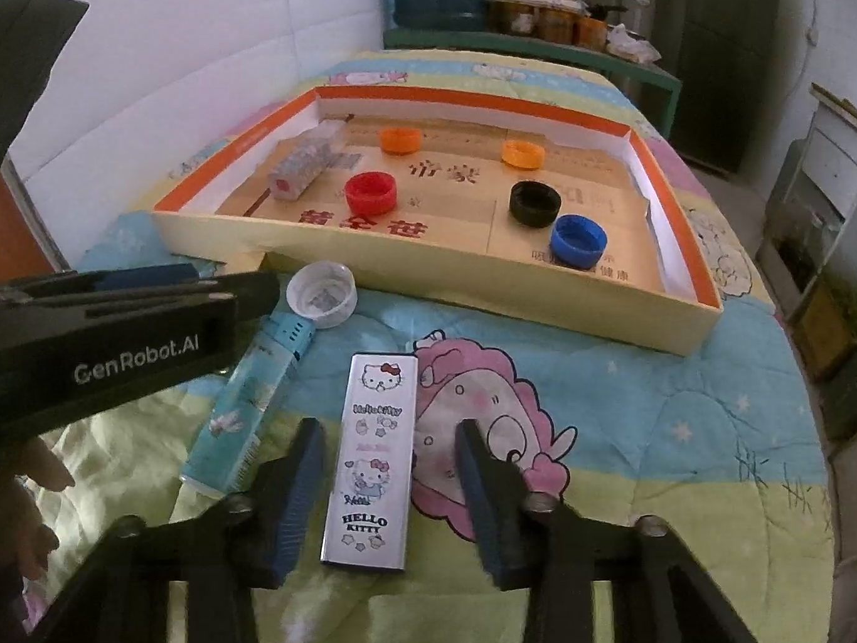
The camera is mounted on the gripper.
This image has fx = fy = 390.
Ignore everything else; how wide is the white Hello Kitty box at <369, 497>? 2.4 centimeters
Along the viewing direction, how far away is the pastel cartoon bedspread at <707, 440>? 12.0 centimeters
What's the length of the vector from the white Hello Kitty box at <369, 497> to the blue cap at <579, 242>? 16.3 centimeters
